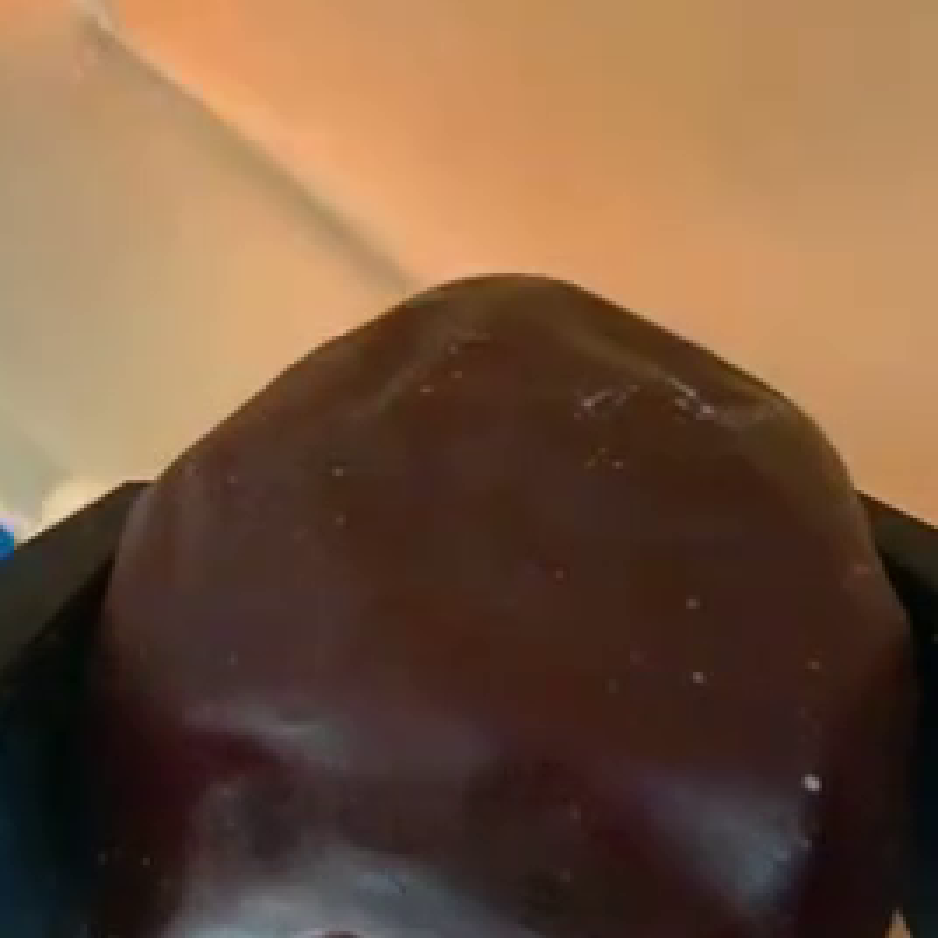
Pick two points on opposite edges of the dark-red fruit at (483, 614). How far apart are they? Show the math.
Actual span ≈ 5.4 cm
Opposite edges: (103, 614), (904, 614)
Span in the image = 904 − 103 = 801 px
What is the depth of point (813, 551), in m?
0.074
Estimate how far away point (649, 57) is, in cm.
14.0
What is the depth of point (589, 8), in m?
0.139
